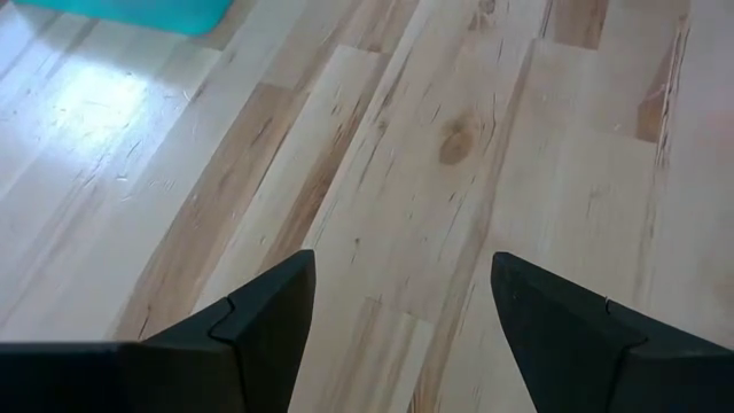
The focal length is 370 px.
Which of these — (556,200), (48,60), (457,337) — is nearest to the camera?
(457,337)

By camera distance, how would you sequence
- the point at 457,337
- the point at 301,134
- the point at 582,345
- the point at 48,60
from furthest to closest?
1. the point at 48,60
2. the point at 301,134
3. the point at 457,337
4. the point at 582,345

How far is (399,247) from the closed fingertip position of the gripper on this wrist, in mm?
105

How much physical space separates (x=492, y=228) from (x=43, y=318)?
275 millimetres

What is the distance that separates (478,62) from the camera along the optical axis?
258 millimetres

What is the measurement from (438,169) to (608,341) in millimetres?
176

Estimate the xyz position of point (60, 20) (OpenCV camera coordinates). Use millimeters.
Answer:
(-281, -172, 335)

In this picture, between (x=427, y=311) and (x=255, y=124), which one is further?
(x=255, y=124)

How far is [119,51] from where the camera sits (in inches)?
12.16

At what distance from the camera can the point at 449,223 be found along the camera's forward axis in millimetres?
216

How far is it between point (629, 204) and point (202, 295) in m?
0.250

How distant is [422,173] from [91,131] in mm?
251

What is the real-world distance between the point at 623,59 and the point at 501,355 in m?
0.209

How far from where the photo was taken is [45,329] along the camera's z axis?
22.1 centimetres

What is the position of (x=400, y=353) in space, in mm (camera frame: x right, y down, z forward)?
(16, 75, 192)

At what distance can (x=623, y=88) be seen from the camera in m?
0.236

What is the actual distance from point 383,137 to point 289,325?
0.589ft

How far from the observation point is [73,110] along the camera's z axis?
0.946 feet

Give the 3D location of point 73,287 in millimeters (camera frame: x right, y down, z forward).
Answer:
(-185, 49, 230)

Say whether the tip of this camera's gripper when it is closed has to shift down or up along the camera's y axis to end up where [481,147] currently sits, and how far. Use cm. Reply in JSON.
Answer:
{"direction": "up", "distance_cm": 5.8}

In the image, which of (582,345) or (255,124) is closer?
(582,345)

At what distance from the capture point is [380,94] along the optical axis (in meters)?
0.258

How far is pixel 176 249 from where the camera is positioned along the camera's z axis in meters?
0.231

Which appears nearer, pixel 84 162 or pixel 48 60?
pixel 84 162

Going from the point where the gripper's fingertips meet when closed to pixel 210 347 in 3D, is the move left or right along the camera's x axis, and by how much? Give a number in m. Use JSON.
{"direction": "left", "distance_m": 0.034}

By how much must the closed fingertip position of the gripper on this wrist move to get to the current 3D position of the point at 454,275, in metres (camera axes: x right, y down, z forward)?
(0.037, 0.017, 0.095)

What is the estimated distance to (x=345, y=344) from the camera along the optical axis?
0.647ft
